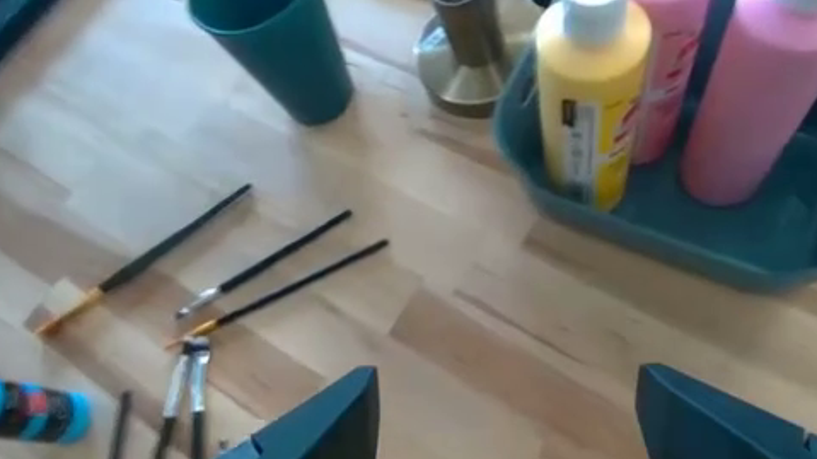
Would you agree or disagree with calling it a mistake to say the yellow bottle at (594, 33) is right of the gripper from the camera's view? Format: JSON
Answer: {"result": "disagree"}
Seen from the camera, would moving leftward make the gripper's sideways miss of the yellow bottle at (594, 33) worse? Format: JSON
Answer: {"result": "yes"}
If I push the pink bottle at (799, 19) from its right side, will it move away from the centre or toward the centre of the photo? Format: JSON
Answer: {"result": "toward the centre"}
